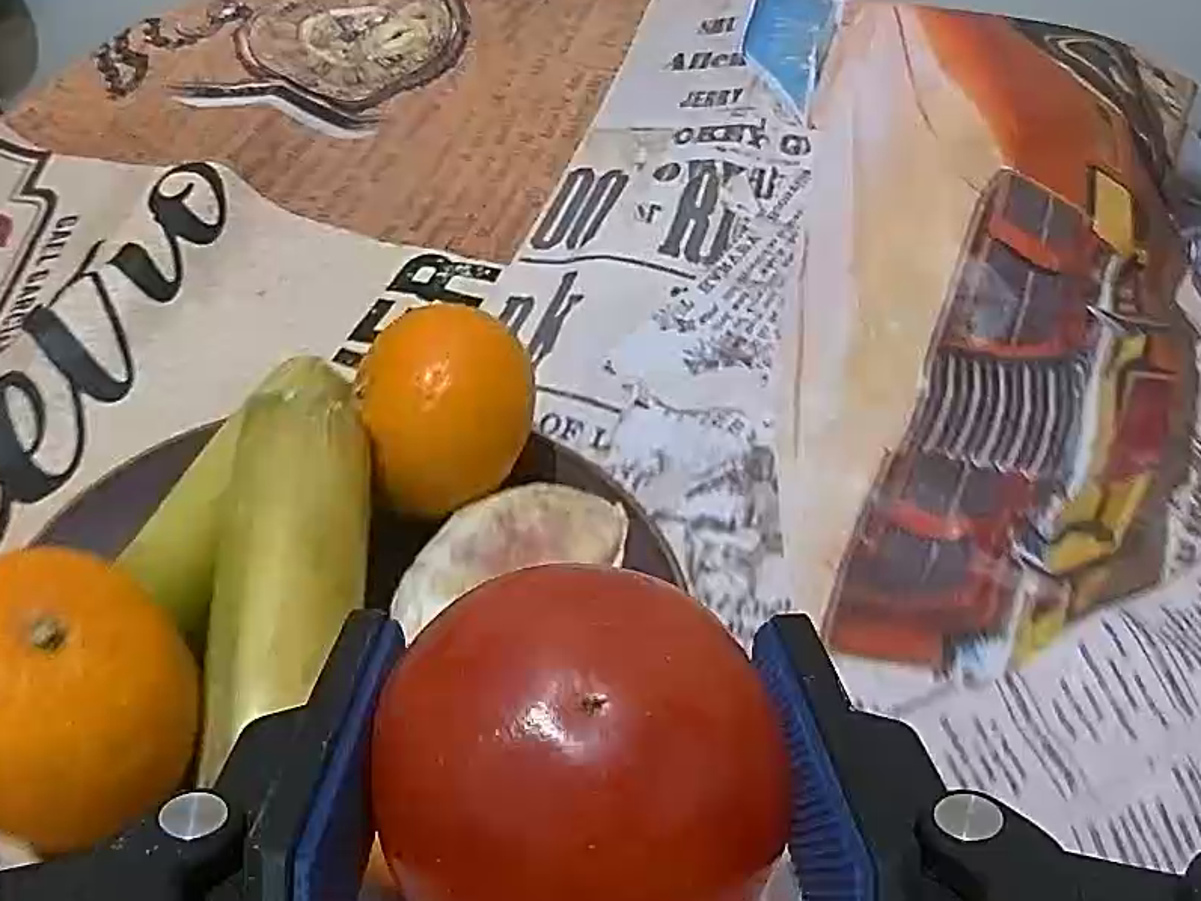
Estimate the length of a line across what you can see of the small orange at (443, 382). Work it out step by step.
Actual span ≈ 5.7 cm
Edge pixels: (423, 307), (475, 499)
Span in pixels = sqrt((475 - 423)^2 + (499 - 307)^2) = 199 px
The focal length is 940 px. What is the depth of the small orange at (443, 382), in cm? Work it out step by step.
Distance = focal length * actual span / span in pixels = 940 * 5.7 / 199 = 26.9 cm
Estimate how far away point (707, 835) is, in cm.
8.6
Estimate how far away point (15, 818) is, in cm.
15.0
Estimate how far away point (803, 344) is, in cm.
32.5
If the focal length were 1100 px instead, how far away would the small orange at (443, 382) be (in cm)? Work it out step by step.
Distance = focal length * actual span / span in pixels = 1100 * 5.7 / 199 = 31.5 cm
